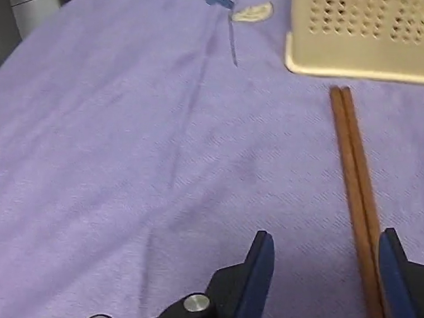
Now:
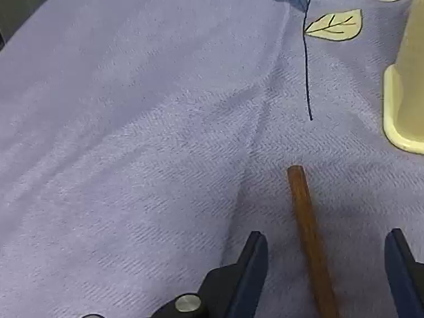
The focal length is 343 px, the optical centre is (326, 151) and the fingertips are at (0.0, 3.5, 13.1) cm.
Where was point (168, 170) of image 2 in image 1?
[142, 102]
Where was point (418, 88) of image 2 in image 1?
[296, 26]
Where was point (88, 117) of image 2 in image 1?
[83, 83]
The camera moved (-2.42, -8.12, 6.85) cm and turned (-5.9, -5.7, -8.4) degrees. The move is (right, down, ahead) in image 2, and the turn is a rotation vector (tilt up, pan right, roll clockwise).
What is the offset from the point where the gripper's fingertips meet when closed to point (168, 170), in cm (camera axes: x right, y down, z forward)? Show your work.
Same point in image 1: (142, 102)
Lens distortion: too large to triangulate
Estimated depth ≈ 14.5 cm
Right of the camera ≈ -7.3 cm
Down from the camera ≈ 0.9 cm
From the fingertips = (right, down, depth) - fingertips = (-7.3, 0.9, 14.5) - (0.0, 3.5, 13.1) = (-7.3, -2.6, 1.4) cm
Would closing now pinch that exact spot? no
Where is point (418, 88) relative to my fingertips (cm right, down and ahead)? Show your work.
Same point in image 1: (296, 26)
Lens distortion: too large to triangulate
Estimated depth ≈ 14.3 cm
Right of the camera ≈ 4.0 cm
Down from the camera ≈ -2.7 cm
From the fingertips = (right, down, depth) - fingertips = (4.0, -2.7, 14.3) - (0.0, 3.5, 13.1) = (4.0, -6.2, 1.2) cm
Would closing now pinch that exact spot? no
